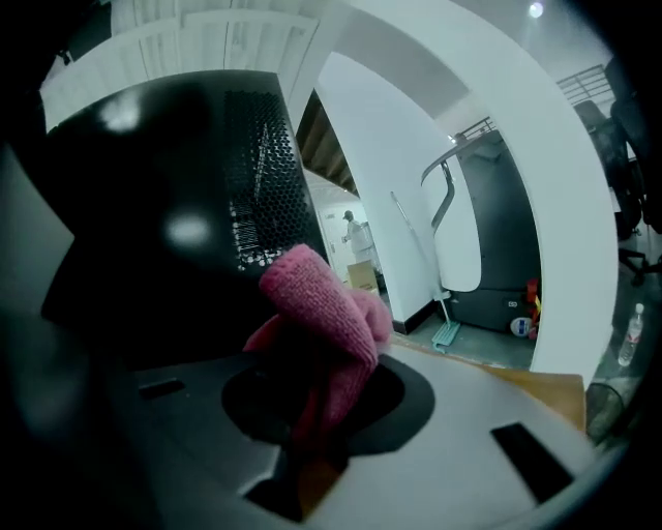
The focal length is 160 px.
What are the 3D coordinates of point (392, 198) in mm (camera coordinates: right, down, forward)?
(496, -488, 1108)

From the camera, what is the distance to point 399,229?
1.093m

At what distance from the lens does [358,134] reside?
1096 mm

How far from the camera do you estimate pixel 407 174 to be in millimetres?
1247

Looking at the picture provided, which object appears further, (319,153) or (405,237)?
(319,153)

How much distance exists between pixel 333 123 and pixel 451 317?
1789 millimetres

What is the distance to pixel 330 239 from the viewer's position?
419.5cm

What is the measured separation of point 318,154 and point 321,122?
25.05 inches

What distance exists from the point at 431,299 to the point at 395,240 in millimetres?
622

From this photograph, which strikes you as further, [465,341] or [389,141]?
[389,141]

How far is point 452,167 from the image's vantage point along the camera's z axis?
673 mm

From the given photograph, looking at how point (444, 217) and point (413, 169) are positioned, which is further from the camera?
point (413, 169)

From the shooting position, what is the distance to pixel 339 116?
106.1 cm

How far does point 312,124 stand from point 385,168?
1.473 m

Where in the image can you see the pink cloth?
[322, 299]

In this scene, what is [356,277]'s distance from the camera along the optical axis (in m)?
2.106

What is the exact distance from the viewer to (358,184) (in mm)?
1108

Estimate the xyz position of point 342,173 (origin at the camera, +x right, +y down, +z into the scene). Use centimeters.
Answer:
(27.2, -161.9, 264.8)
